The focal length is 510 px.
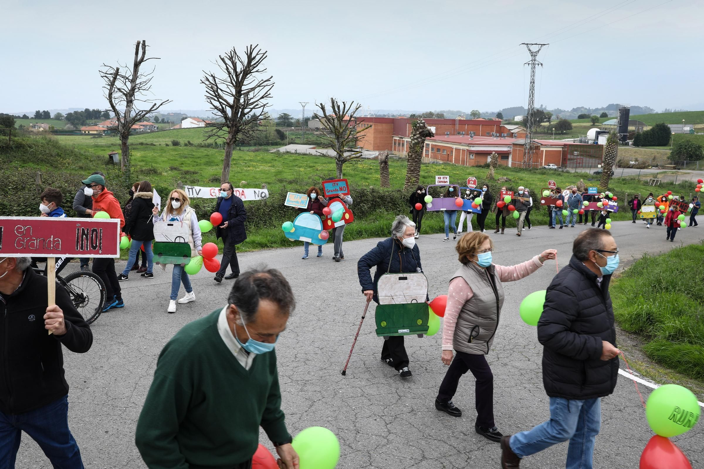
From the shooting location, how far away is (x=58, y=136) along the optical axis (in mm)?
57562

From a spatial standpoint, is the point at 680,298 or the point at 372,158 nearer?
the point at 680,298

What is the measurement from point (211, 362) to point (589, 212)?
26.9 meters

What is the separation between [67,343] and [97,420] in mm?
2188

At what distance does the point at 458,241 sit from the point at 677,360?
401 centimetres

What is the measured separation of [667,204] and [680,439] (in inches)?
844

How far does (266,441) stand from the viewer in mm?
4445

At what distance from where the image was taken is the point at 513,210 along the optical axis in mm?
17719

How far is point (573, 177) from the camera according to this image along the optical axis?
181 ft

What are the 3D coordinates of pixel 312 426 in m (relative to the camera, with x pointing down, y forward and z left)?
(1.86, 4.92, 0.38)

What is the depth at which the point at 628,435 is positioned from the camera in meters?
4.78

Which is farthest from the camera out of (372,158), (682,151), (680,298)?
(682,151)

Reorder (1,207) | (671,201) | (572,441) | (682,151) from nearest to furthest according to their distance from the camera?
(572,441), (1,207), (671,201), (682,151)

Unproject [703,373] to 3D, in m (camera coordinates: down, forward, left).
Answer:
(1.71, 6.24, -4.33)

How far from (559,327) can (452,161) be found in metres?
70.6

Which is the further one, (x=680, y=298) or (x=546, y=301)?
(x=680, y=298)

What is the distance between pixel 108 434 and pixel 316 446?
272 centimetres

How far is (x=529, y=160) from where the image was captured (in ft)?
217

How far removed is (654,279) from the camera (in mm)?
9695

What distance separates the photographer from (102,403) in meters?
5.10

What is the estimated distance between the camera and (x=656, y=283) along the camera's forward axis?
377 inches

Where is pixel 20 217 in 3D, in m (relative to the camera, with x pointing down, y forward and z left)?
(-0.10, 3.05, 1.99)
